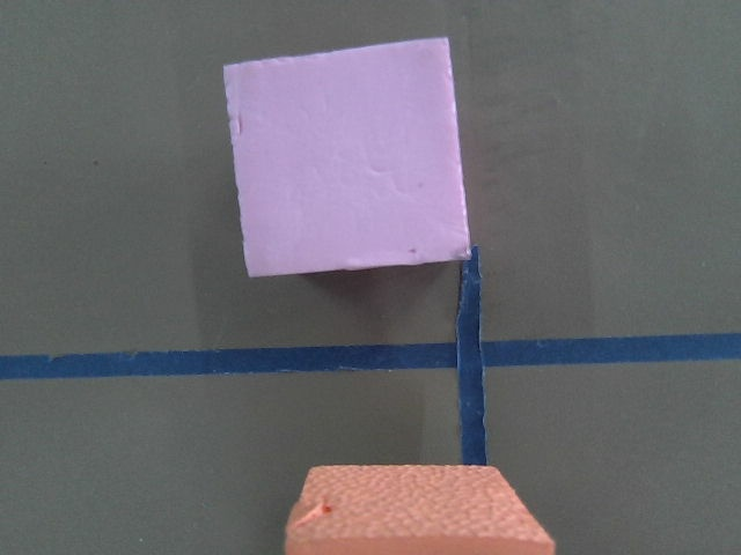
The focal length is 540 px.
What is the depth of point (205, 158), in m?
0.20
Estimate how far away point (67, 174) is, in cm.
20.9
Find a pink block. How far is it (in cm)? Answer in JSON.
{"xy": [349, 172], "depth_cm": 14.3}
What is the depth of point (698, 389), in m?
0.20
